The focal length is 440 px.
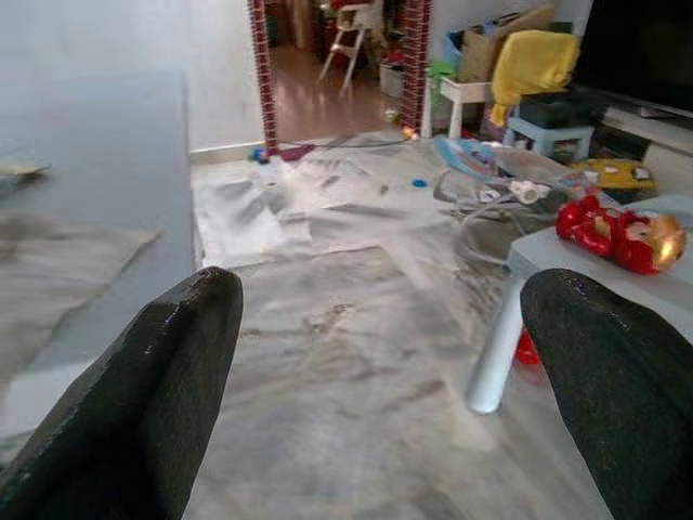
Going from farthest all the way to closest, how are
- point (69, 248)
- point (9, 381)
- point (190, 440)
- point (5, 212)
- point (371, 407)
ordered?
point (371, 407) > point (5, 212) > point (69, 248) > point (9, 381) > point (190, 440)

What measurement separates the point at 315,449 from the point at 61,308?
80.0 centimetres

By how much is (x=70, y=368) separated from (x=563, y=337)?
229mm

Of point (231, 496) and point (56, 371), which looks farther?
point (231, 496)

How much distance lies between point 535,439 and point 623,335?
1.036 metres

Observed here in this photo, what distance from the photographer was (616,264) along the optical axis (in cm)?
72.3

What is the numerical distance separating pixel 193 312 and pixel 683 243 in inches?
31.18

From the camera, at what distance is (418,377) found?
1099 millimetres

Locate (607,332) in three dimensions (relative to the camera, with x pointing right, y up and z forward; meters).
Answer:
(0.043, -0.013, 0.072)

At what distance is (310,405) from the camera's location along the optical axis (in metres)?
1.038

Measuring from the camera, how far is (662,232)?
0.657 meters

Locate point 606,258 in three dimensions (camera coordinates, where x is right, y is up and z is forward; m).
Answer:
(0.438, -0.004, 0.733)

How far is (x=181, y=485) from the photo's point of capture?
2.64 inches

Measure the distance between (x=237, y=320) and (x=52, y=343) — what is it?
0.611 ft

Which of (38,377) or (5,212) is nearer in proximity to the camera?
(38,377)

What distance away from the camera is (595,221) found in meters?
0.730

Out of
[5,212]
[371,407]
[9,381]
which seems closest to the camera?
[9,381]

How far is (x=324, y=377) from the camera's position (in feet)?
3.614

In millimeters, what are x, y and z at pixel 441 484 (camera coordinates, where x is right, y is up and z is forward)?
(191, -461, 880)

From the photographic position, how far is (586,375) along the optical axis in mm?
77

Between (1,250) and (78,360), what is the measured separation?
0.146 m

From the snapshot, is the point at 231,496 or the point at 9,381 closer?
the point at 9,381

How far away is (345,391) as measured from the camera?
1068 millimetres
